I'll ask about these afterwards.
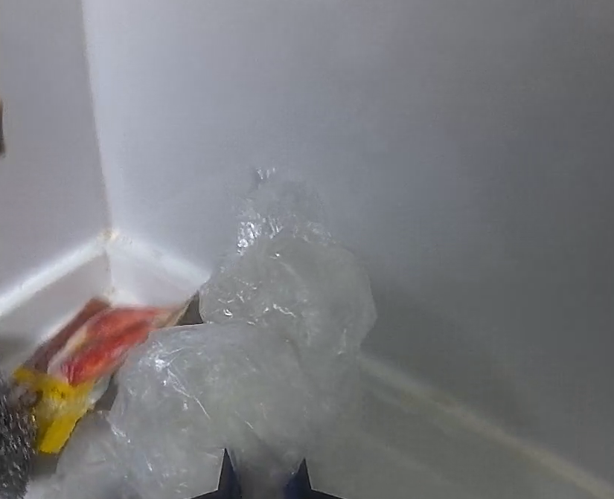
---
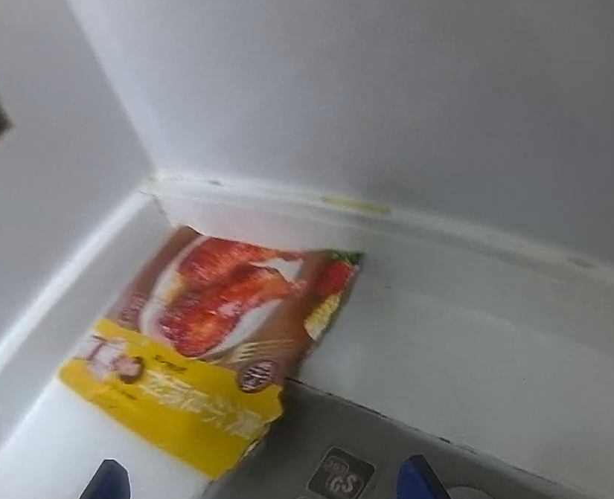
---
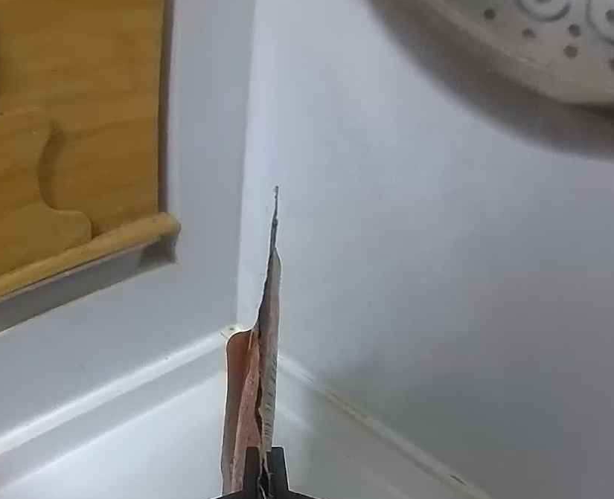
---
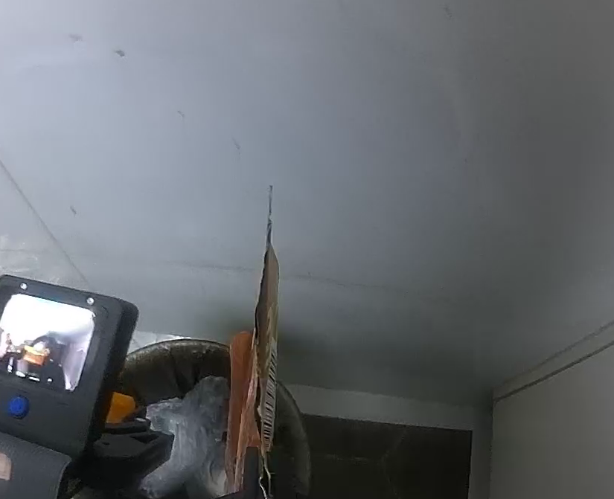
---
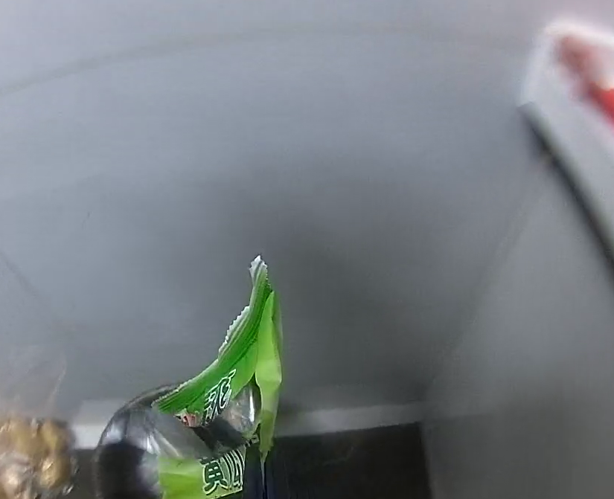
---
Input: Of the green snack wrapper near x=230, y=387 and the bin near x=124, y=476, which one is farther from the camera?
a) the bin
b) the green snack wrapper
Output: a
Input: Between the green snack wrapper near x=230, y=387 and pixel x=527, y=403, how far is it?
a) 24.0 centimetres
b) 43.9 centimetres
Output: b
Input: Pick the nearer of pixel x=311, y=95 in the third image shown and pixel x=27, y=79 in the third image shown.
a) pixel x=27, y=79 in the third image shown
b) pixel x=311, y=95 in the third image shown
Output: a
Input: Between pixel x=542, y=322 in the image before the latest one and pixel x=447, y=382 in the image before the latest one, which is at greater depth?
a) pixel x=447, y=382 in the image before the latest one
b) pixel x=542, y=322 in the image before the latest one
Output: a
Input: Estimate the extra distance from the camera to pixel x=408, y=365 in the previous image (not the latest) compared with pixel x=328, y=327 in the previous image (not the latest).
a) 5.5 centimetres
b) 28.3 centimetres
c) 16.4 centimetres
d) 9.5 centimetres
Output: d
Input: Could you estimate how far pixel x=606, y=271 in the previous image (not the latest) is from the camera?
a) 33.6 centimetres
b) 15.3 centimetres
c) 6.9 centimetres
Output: a
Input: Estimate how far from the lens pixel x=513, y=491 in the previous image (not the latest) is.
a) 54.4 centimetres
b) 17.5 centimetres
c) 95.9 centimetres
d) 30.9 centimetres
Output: a
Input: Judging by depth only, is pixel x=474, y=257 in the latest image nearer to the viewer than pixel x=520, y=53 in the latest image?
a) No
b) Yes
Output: a
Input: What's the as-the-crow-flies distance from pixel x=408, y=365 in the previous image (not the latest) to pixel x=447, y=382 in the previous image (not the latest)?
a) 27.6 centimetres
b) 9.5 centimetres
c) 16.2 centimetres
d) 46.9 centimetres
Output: b
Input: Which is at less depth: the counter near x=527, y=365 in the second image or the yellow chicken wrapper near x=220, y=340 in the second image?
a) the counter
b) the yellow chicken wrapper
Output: a
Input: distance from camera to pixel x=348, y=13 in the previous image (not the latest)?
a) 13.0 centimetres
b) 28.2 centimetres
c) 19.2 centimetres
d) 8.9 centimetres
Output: c
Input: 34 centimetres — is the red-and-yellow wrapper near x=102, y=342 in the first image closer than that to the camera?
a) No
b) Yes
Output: b
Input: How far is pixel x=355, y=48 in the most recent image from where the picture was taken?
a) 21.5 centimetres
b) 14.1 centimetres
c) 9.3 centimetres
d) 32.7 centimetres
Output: d
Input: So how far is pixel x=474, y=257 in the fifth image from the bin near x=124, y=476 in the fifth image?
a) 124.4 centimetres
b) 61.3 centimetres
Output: b
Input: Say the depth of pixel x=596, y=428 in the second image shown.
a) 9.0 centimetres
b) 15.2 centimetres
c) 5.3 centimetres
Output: b
